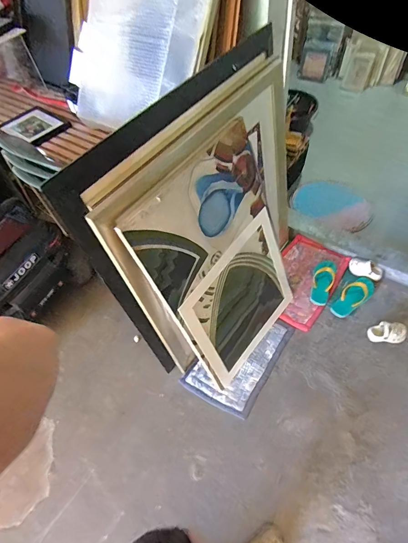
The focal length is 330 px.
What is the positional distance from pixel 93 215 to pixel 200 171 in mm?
381

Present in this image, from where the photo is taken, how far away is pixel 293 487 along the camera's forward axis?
4.054 feet

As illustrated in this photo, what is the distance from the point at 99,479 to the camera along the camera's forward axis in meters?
1.32

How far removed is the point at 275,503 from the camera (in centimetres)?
120.9

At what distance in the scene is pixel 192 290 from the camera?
1143 mm

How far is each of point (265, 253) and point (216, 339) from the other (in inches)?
16.50

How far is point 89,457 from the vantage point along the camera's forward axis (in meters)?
1.37

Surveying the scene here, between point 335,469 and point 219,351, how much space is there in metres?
0.61

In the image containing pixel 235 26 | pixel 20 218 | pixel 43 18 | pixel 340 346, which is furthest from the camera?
pixel 43 18

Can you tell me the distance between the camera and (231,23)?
4.014 feet

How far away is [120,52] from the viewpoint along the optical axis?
128.4cm

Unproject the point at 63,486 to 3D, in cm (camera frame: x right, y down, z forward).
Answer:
(-55.5, 85.2, 132.0)

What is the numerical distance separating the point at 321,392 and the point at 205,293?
706 mm

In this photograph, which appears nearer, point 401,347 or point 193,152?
point 193,152

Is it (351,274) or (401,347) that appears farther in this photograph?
(351,274)

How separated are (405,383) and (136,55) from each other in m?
1.78

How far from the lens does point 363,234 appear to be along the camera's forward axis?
195.2cm

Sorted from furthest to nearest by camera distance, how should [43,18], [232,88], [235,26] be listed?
[43,18]
[235,26]
[232,88]

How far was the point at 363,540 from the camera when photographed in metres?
1.15

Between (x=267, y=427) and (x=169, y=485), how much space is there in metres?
0.44

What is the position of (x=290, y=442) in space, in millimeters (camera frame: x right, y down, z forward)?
(345, 682, 1326)

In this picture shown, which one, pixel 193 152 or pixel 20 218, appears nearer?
pixel 193 152

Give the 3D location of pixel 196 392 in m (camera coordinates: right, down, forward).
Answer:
(-0.031, 0.528, 1.451)
